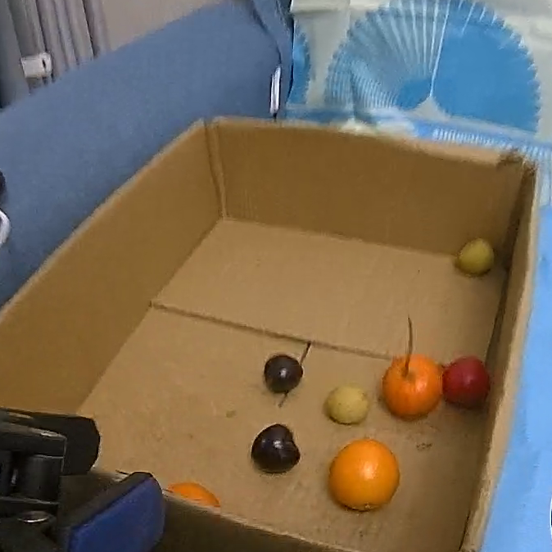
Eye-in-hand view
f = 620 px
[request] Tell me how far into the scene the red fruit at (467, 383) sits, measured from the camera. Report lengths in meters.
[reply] 0.383 meters.
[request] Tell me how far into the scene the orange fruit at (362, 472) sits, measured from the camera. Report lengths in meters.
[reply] 0.319 meters.
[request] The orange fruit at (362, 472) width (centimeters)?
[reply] It measures about 3.8 centimeters.
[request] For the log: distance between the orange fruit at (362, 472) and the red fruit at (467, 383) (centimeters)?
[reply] Around 10.1 centimeters.
